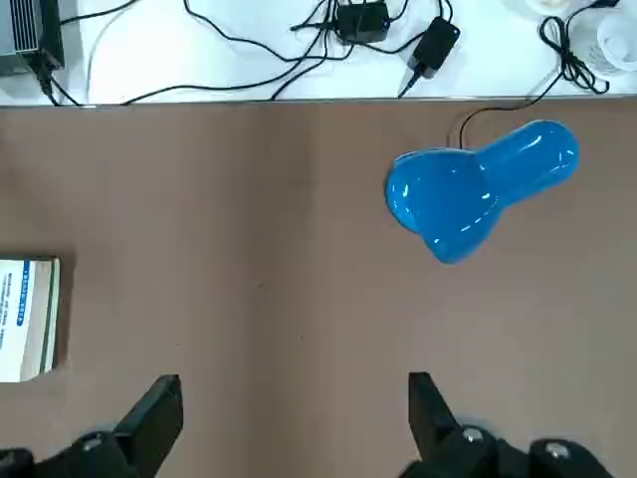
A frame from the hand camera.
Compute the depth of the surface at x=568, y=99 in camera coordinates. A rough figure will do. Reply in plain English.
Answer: That's 65 centimeters.
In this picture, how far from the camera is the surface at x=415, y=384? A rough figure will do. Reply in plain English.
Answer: 13 centimeters or so.
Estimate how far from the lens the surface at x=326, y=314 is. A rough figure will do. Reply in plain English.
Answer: 60 centimeters, roughly.
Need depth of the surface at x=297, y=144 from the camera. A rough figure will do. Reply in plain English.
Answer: It's 62 centimeters away.
